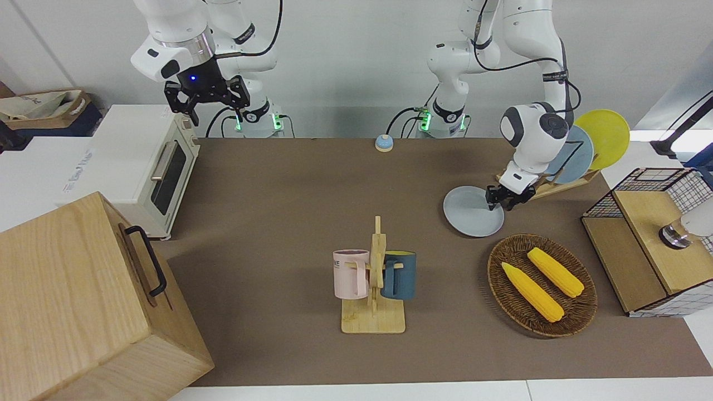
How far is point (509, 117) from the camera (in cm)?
87.3
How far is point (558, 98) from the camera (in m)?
0.877
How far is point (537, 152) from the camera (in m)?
0.822
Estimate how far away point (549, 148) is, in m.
0.805
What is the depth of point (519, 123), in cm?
85.3
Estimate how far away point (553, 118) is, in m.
0.797
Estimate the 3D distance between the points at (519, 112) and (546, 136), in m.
0.107
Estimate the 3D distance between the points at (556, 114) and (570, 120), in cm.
10.2
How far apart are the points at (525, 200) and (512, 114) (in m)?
0.291
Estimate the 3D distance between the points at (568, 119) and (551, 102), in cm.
6.1
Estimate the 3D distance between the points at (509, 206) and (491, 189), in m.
0.127
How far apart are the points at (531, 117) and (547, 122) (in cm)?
4.5
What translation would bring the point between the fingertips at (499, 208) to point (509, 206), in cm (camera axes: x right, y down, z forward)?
2.9, -0.4, -1.1
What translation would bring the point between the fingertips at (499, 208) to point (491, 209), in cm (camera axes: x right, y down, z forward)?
-3.3, 0.3, -1.5
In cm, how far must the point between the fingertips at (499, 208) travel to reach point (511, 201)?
4.1
